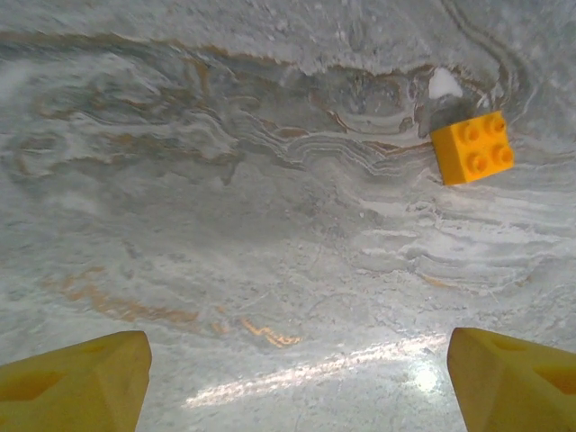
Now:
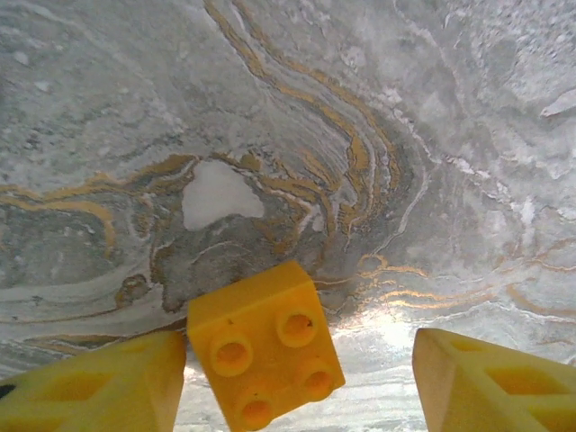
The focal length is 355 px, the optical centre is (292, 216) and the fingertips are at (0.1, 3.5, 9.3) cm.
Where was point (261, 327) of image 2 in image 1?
[484, 125]
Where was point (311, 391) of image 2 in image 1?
[504, 161]
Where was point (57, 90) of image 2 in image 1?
[384, 32]
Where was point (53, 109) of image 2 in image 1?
[383, 39]
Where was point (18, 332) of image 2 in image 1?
[360, 137]
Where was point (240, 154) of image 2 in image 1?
[453, 66]
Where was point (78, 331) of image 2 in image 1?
[383, 141]
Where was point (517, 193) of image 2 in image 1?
out of view
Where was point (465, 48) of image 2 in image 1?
[551, 25]
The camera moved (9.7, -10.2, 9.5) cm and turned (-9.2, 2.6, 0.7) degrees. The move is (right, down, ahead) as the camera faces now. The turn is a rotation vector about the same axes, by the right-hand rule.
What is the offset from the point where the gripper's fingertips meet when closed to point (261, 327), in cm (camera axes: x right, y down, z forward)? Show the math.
In image 1: (484, 125)
Lens distortion: small
Without the rotation = (484, 125) rotated by (9.2, -2.6, -0.7) degrees = (472, 62)
Shift in y = 62 − 327 = -265 px
Pixels from centre = 62 − 216 = -154 px
Depth = (focal length × move down − pixels from centre × move ahead) ÷ shift = (355 × (-10.2) − (-154) × 9.5) ÷ (-265) = (-3621 − (-1463)) ÷ (-265) = -2158 ÷ (-265) = 8.1 cm
Right of the camera = (x − centre x) × depth ÷ focal length = (261 − 292) × 8.1 ÷ 355 = -0.7 cm
Down from the camera = (y − centre y) × depth ÷ focal length = (327 − 216) × 8.1 ÷ 355 = 2.5 cm
Offset = (right, down, depth) − fingertips = (-0.7, 2.5, 8.1) − (0.1, 3.5, 9.3) = (-0.8, -1.0, -1.2) cm
Between the fingers? maybe
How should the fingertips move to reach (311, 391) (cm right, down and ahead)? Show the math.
In image 1: (504, 161)
Lens distortion: small
Without the rotation = (504, 161) rotated by (9.2, -2.6, -0.7) degrees = (489, 100)
Shift in y = 100 − 391 = -291 px
Pixels from centre = 100 − 216 = -116 px
Depth = (focal length × move down − pixels from centre × move ahead) ÷ shift = (355 × (-10.2) − (-116) × 9.5) ÷ (-291) = (-3621 − (-1102)) ÷ (-291) = -2519 ÷ (-291) = 8.7 cm
Right of the camera = (x − centre x) × depth ÷ focal length = (311 − 292) × 8.7 ÷ 355 = 0.5 cm
Down from the camera = (y − centre y) × depth ÷ focal length = (391 − 216) × 8.7 ÷ 355 = 4.3 cm
Offset = (right, down, depth) − fingertips = (0.5, 4.3, 8.7) − (0.1, 3.5, 9.3) = (0.4, 0.8, -0.6) cm
Between the fingers? yes
